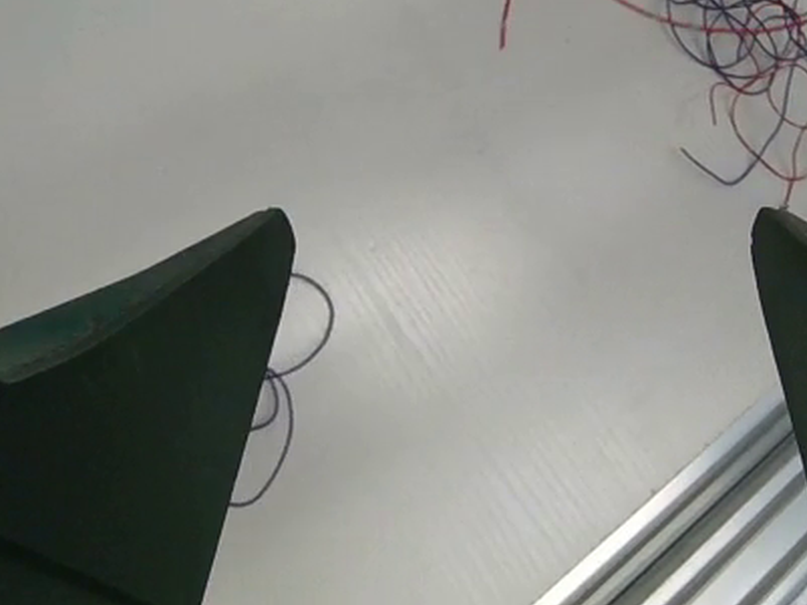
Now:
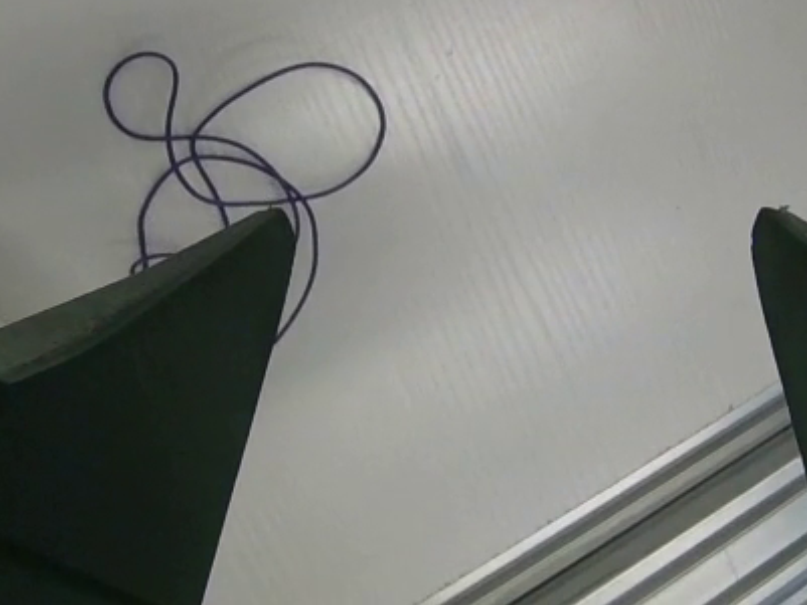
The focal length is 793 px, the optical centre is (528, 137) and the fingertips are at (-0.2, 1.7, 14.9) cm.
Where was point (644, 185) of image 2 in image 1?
[547, 322]
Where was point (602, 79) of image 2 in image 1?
[494, 248]
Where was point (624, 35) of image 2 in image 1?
[506, 213]
